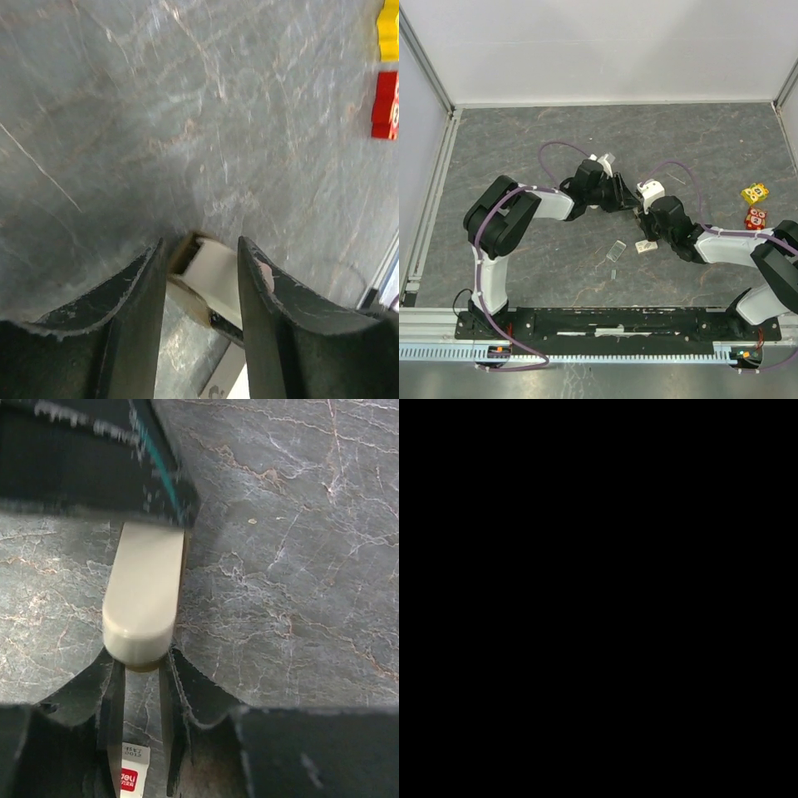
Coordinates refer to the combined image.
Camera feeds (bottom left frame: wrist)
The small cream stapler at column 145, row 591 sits 11.2 centimetres from the camera.
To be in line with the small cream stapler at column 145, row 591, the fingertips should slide 0.1 centimetres to the right.
